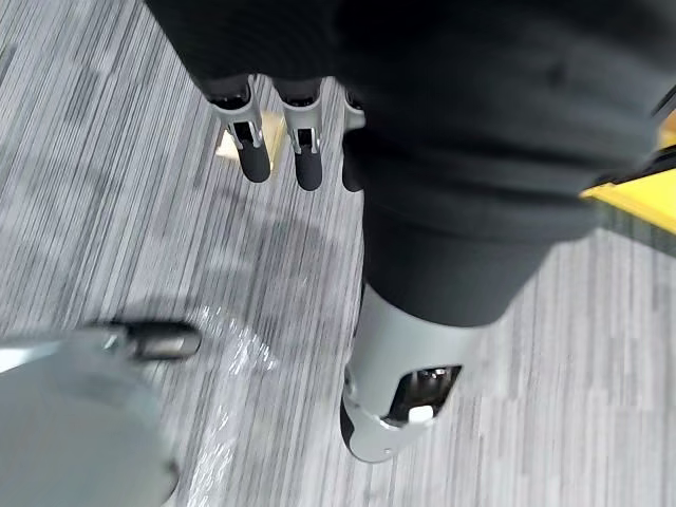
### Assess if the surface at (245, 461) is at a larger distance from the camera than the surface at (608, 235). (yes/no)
no

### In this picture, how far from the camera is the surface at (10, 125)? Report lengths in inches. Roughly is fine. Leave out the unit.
21

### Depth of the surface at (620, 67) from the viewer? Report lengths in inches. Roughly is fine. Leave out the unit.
2

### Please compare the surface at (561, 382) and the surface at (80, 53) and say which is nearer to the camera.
surface at (80, 53)

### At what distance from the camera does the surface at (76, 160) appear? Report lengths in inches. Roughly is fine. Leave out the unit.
22

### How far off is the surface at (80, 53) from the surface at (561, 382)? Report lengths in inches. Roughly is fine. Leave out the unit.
49

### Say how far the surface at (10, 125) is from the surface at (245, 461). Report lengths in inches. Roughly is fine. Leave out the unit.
28

